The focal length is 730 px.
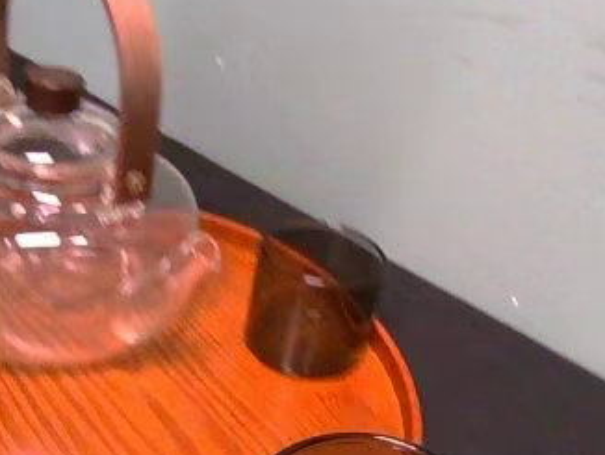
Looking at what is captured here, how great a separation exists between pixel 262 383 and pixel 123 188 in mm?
122

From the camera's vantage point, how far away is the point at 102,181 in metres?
0.331

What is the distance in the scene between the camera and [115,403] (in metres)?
0.335

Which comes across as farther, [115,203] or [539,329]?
[539,329]

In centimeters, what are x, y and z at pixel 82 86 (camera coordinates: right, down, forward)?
(-9.9, -6.3, 34.6)

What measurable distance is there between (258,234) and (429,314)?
0.408 feet

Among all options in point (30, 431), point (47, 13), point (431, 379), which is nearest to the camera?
point (30, 431)

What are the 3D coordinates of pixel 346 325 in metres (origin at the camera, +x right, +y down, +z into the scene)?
(0.022, 0.051, 0.371)

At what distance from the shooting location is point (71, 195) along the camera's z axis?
0.327m

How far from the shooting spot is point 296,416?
34.9cm

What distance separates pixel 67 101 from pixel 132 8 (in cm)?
6.5

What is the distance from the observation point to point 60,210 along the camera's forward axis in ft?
1.064

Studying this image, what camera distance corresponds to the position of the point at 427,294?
0.505 meters

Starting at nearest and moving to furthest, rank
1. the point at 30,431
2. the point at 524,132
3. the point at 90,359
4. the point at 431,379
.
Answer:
1. the point at 30,431
2. the point at 90,359
3. the point at 431,379
4. the point at 524,132

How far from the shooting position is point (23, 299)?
12.60 inches

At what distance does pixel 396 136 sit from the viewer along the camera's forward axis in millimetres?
525

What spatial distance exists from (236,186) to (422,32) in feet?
0.643

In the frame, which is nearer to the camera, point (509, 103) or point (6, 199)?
point (6, 199)

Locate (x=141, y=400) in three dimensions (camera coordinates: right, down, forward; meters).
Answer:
(-0.075, 0.081, 0.340)

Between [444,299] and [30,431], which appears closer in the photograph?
[30,431]

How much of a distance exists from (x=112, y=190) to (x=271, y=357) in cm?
11.9

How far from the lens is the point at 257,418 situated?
13.51 inches

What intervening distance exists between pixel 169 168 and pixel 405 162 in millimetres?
193
